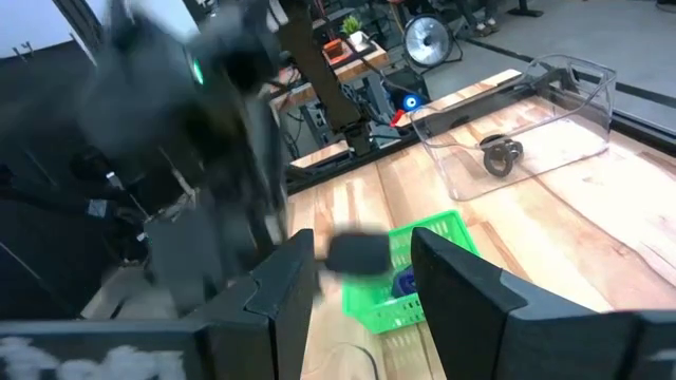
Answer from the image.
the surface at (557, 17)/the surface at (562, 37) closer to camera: the surface at (562, 37)
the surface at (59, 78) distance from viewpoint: 9.1 feet
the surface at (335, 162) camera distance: 2.5 feet
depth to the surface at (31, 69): 8.6 feet
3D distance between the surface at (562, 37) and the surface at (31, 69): 14.2 feet
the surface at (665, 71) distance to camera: 6.4 feet
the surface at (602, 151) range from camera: 1.5 feet
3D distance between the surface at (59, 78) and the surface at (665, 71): 13.9 feet
